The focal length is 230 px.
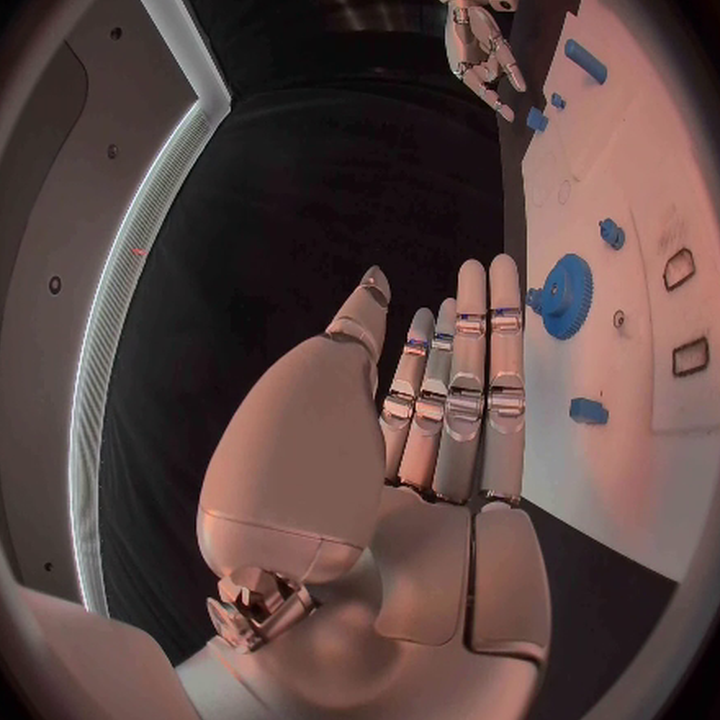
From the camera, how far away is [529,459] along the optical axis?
16.9 centimetres

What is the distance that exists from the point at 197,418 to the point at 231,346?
23.7 cm

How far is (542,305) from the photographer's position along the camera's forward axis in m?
0.167

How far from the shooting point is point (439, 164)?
62.2 cm

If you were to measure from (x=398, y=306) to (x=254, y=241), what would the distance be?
52.1 centimetres

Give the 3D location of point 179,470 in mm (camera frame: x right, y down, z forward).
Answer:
(-638, 318, 600)

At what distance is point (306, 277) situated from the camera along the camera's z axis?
635 mm

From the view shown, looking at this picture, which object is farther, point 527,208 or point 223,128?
point 223,128

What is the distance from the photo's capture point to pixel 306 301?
2.054 feet

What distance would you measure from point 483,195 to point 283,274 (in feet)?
2.214

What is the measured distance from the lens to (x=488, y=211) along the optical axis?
583mm

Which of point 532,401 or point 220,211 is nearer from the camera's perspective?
point 532,401

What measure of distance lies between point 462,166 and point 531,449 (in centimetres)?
76.7

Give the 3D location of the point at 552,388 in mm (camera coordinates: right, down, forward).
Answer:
(172, 21, 157)

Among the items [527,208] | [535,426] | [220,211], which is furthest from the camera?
[220,211]

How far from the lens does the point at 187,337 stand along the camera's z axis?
672 millimetres

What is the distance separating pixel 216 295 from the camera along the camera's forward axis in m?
0.675
